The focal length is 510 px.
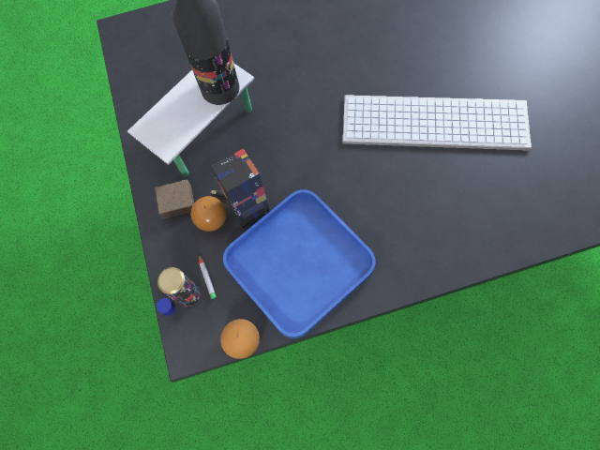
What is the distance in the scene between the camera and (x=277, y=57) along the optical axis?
1.304m

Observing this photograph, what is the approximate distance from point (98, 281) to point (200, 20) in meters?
1.298

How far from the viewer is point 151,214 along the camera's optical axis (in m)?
1.167

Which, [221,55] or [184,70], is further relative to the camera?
[184,70]

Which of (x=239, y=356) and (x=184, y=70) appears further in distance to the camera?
(x=184, y=70)

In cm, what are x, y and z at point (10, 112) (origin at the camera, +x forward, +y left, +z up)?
(219.6, 125.7, 48.7)

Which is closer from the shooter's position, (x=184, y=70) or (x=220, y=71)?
(x=220, y=71)

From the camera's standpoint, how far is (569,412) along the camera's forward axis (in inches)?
65.70

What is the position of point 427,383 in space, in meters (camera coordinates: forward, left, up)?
(1.723, -0.433, -0.542)

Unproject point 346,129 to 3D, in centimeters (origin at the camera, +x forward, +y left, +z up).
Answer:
(120.4, -11.1, 22.7)

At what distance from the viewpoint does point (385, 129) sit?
3.920ft

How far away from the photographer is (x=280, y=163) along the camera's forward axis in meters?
1.196

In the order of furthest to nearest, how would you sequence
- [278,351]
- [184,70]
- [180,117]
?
[278,351], [184,70], [180,117]

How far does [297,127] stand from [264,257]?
0.338m

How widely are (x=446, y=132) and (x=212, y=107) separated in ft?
1.787

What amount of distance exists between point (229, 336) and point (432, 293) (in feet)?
1.421

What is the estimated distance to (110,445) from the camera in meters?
1.704

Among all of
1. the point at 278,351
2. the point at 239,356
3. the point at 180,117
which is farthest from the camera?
the point at 278,351

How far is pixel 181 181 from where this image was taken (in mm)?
1156

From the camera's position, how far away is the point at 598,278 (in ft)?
5.966

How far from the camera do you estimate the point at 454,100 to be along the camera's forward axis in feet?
3.981

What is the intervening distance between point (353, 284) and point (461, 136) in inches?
17.13

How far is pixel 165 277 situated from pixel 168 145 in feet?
0.994
